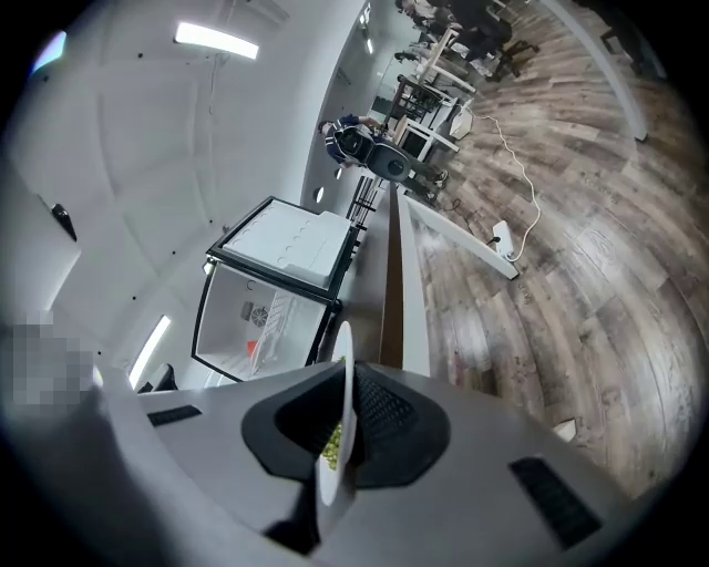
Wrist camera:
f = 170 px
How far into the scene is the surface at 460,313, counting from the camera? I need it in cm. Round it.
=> about 85 cm
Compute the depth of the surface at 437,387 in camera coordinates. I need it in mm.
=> about 70 mm
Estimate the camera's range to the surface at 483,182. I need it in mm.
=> about 941 mm
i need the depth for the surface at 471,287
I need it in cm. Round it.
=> about 84 cm
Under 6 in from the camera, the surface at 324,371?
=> yes
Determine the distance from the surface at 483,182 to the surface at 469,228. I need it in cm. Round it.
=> about 43 cm
